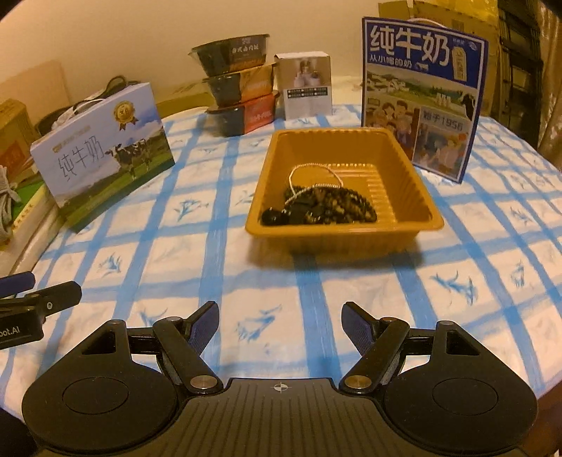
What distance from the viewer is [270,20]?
854 mm

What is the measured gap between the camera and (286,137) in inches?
16.96

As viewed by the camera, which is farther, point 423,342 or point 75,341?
point 75,341

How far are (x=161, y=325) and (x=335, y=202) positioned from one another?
26.7 centimetres

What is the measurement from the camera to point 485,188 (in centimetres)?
37.8

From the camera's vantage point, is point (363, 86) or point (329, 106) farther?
point (329, 106)

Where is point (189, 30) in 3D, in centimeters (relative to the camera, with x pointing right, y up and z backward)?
(-41.0, 95.9, -84.3)

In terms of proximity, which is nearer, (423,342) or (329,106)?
(423,342)

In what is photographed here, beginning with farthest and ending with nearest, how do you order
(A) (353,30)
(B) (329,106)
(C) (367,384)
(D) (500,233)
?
(A) (353,30) > (B) (329,106) > (D) (500,233) > (C) (367,384)

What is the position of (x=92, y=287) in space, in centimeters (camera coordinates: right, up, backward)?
(-26.8, -6.4, -30.2)

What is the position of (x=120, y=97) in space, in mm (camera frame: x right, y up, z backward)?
(-298, 270, -366)

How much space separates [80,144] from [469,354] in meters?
0.55

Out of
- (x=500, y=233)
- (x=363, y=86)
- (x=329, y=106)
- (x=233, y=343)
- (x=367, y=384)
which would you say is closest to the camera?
(x=367, y=384)

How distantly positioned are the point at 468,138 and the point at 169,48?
4.053ft

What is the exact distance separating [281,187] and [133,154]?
316mm

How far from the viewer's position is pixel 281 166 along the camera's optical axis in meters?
0.40

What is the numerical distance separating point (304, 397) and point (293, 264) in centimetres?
24.9

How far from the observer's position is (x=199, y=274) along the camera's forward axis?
30.4cm

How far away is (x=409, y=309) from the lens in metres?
0.24

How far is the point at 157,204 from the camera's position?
42.6 centimetres

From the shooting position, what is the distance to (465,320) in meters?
0.22

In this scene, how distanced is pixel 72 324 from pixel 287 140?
0.45 metres

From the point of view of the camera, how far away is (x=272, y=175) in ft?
1.15
